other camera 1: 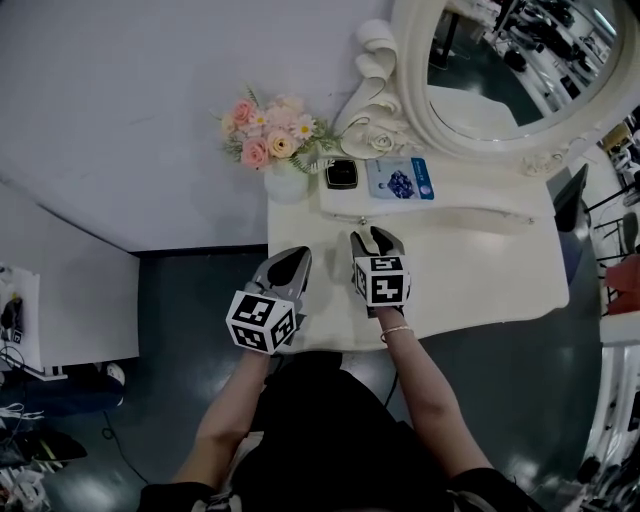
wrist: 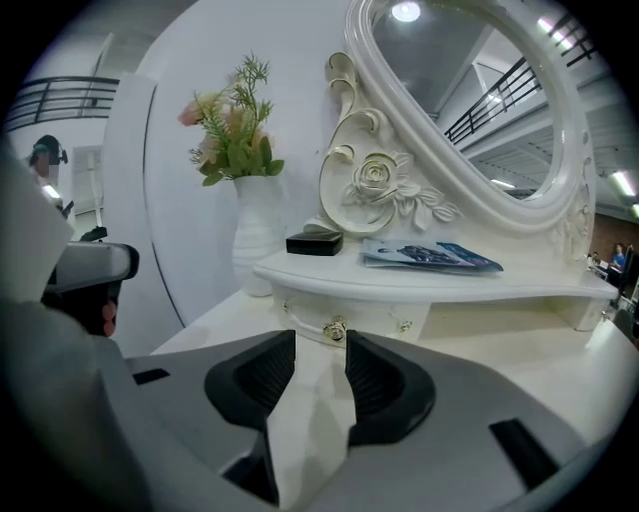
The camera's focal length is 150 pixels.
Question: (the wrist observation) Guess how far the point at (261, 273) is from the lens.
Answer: approx. 147 millimetres

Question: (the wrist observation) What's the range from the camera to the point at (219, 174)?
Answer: approx. 190 millimetres

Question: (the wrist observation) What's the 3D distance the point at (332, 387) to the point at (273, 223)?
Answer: approx. 235 millimetres

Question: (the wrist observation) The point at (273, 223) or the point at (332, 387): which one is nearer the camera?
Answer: the point at (332, 387)

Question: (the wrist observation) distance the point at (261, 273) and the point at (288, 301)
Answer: approx. 42 millimetres

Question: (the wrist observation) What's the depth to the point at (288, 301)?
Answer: approx. 158 millimetres

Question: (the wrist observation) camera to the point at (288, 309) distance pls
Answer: approx. 164 millimetres

